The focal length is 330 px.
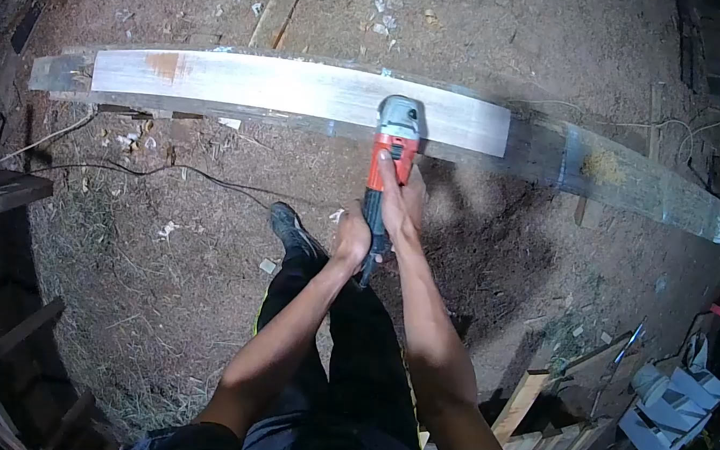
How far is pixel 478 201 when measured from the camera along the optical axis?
1170 millimetres

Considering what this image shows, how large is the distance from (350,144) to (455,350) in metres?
0.831

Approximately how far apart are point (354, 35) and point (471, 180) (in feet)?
2.116

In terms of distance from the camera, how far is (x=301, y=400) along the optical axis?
0.490 m

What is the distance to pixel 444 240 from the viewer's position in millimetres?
1195

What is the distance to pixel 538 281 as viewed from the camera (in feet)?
4.154

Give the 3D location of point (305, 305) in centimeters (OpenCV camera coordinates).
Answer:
(-7.2, 10.9, 43.6)

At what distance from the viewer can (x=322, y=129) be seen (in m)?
0.591

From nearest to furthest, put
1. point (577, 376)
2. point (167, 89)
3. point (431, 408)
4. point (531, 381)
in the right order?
point (431, 408) < point (167, 89) < point (531, 381) < point (577, 376)

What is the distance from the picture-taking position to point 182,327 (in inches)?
49.02

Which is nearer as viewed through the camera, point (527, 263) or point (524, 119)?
point (524, 119)

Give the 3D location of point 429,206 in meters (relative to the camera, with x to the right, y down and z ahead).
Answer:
(0.250, -0.066, 1.183)

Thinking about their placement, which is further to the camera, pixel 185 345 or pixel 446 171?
pixel 185 345

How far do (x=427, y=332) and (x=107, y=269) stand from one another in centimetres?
139.9

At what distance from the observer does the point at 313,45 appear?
954mm

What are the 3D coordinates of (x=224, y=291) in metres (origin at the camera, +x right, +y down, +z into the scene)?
(-0.530, 0.267, 1.213)

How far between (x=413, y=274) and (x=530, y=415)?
184.9 cm

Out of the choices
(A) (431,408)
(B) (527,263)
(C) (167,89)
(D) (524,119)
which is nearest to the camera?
(A) (431,408)

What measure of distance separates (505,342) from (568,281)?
39.9 cm

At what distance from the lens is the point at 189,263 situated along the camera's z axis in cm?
118.0

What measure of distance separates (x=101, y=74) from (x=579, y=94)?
151.1 cm

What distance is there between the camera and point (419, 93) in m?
0.536

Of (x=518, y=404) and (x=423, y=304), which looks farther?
(x=518, y=404)
